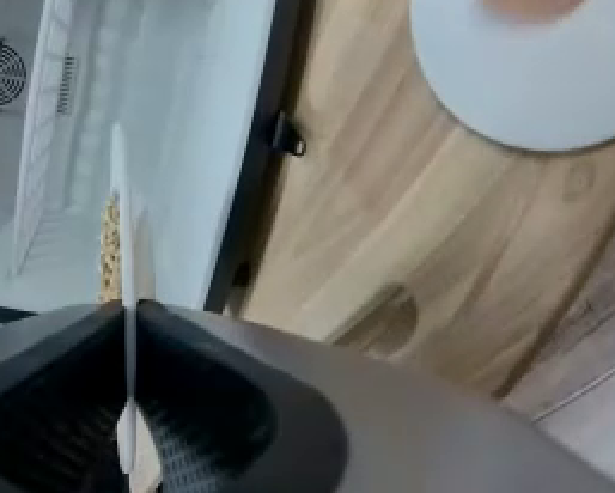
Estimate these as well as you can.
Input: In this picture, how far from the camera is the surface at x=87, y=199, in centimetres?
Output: approximately 42.2 centimetres
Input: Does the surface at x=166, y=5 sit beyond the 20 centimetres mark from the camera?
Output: yes
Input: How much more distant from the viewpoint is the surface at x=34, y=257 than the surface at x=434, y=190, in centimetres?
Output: approximately 10.5 centimetres
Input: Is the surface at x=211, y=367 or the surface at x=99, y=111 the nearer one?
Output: the surface at x=211, y=367
